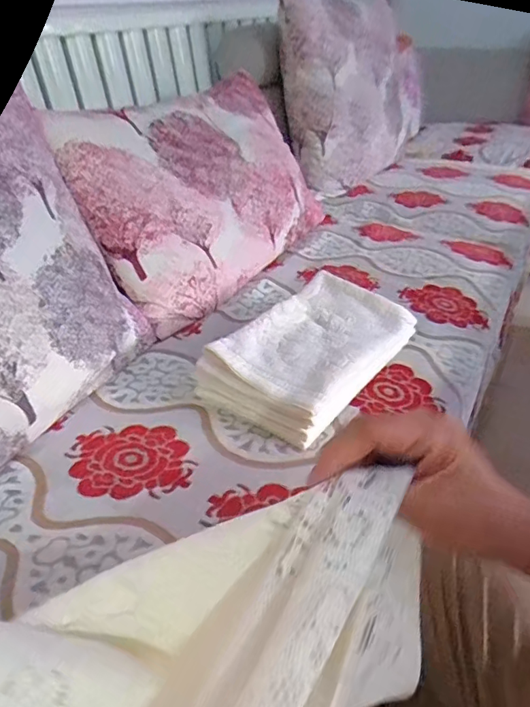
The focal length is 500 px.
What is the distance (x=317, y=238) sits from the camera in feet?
3.99

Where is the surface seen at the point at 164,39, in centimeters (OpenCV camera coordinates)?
(-25.2, -79.2, 127.2)

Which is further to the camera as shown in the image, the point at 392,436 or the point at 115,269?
the point at 115,269

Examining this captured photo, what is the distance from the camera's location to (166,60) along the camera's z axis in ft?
4.27

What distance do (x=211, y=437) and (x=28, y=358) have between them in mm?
253

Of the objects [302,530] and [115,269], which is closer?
[302,530]

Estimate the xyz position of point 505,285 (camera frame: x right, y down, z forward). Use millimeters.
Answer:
(511, -145, 1067)

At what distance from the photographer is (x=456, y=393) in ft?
2.60

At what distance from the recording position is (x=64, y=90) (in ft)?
3.59

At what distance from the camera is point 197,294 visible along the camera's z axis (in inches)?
36.50

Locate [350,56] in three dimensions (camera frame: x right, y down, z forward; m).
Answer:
(0.213, -0.737, 1.249)

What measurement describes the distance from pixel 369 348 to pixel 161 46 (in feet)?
3.37

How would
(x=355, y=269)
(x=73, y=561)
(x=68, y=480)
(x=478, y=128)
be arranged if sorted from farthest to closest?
(x=478, y=128) → (x=355, y=269) → (x=68, y=480) → (x=73, y=561)

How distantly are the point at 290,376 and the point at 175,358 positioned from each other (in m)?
0.26

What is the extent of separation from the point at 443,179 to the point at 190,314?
1.04m

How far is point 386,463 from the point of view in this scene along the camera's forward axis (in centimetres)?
28.2

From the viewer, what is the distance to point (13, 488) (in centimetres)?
61.5

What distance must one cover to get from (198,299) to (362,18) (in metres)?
0.85

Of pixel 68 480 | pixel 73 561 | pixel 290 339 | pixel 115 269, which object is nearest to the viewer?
pixel 73 561

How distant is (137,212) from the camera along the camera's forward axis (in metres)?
0.87

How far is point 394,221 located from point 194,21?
0.72 m

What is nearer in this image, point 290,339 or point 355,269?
point 290,339

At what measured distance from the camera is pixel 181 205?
90.3 centimetres
